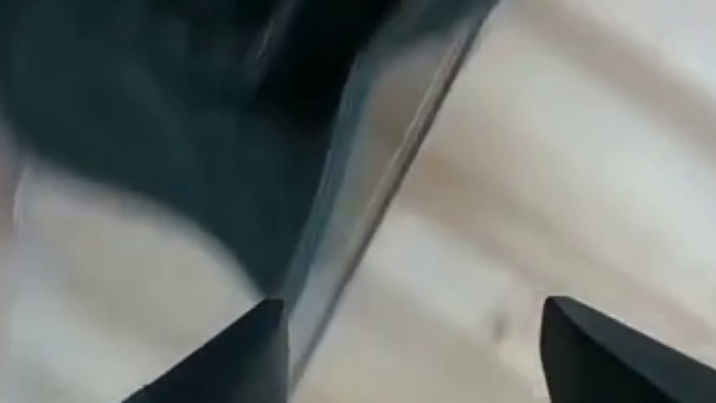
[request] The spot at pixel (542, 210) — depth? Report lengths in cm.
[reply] 27 cm
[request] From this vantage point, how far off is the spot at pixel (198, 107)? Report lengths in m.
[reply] 0.28 m
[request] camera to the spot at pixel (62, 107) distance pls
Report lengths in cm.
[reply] 28 cm
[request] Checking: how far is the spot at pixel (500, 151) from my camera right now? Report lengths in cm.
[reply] 27 cm
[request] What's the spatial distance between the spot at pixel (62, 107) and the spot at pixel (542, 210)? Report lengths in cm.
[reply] 20 cm
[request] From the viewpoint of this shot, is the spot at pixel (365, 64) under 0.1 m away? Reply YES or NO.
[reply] NO
